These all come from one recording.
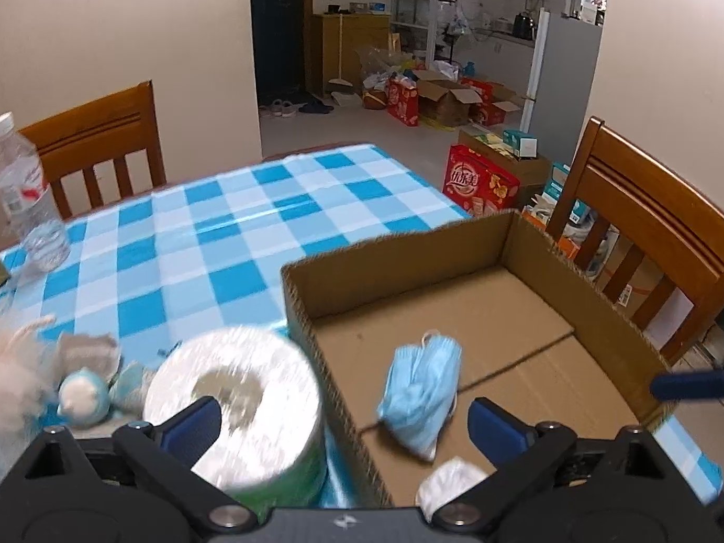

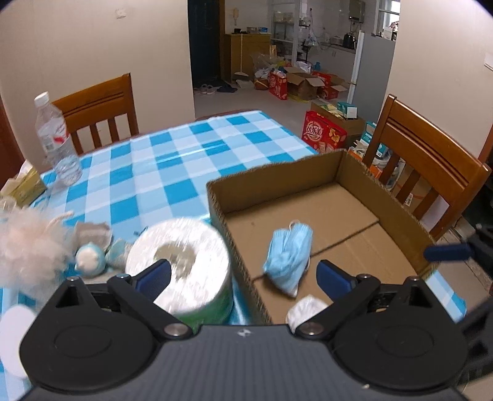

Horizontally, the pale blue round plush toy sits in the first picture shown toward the left.
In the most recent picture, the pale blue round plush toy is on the left.
